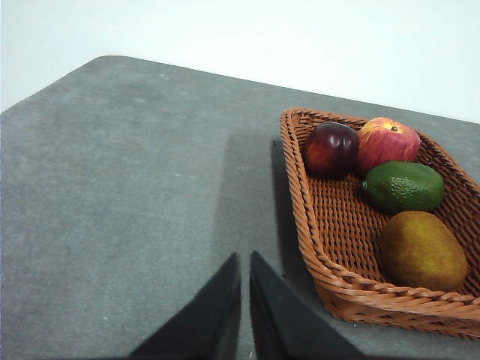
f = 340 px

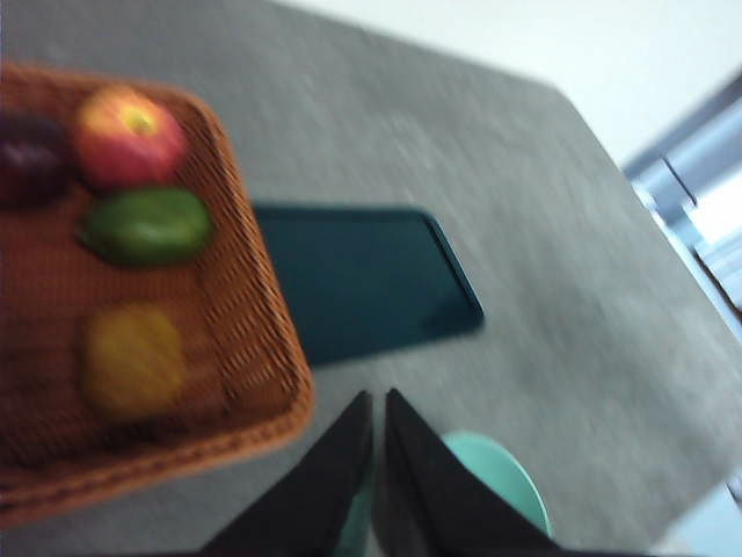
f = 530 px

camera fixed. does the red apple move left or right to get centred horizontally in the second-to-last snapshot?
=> left
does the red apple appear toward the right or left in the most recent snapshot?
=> left
